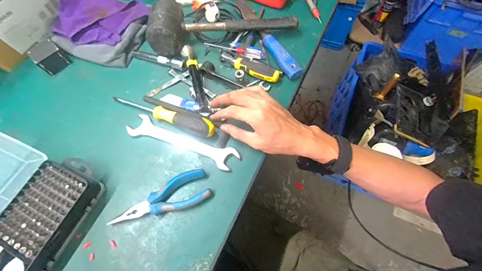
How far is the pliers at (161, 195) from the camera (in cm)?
34.1
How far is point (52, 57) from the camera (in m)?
0.431
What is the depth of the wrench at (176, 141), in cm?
38.1
